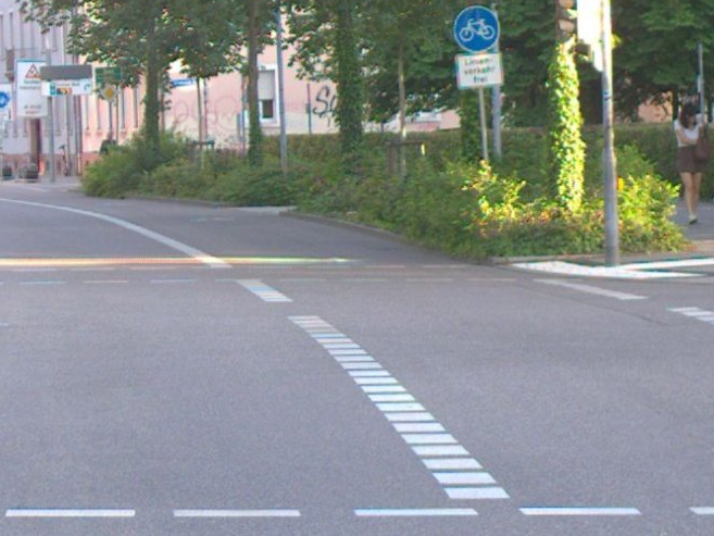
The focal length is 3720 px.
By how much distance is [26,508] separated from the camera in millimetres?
15522

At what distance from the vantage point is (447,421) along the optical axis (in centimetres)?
1998

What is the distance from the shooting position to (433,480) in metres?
16.9

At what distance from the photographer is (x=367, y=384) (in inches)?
890

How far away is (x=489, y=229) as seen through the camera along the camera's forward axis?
47.2m

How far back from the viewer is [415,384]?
885 inches
